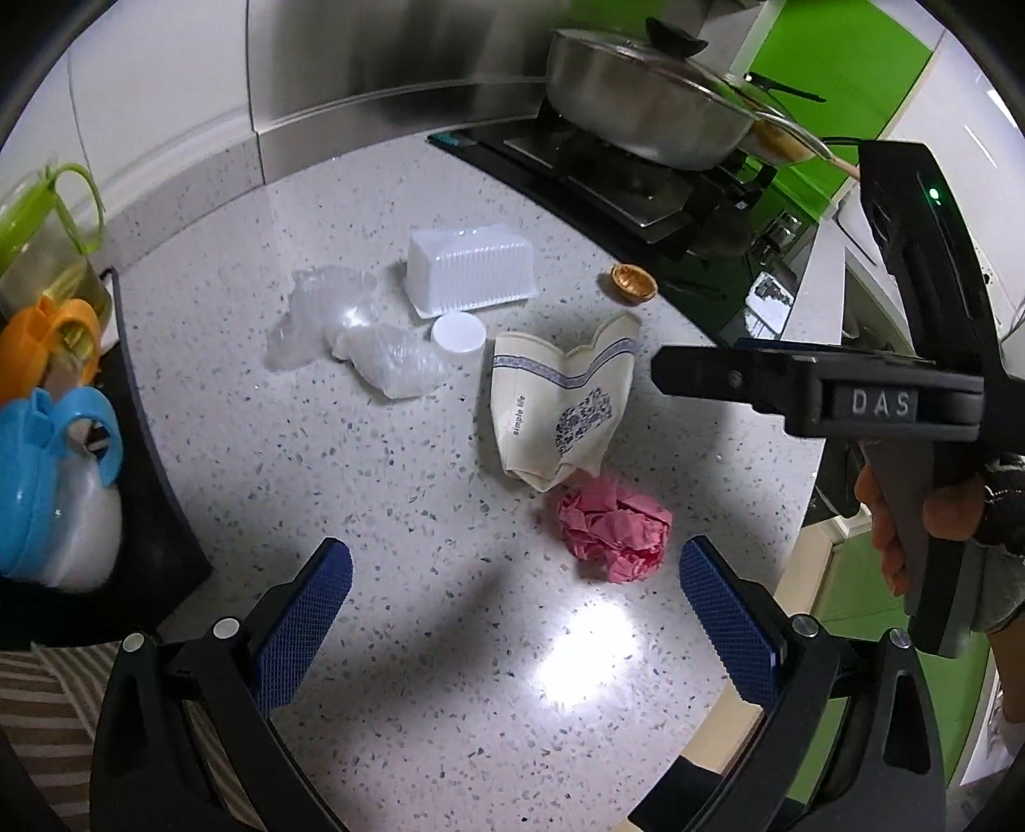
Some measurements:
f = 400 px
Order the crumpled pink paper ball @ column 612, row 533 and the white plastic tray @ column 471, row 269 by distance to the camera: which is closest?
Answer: the crumpled pink paper ball
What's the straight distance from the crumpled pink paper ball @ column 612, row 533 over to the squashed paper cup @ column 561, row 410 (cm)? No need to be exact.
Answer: 8 cm
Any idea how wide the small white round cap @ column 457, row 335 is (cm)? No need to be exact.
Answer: 3 cm
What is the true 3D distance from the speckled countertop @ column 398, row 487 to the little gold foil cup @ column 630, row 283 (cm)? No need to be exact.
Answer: 22 cm
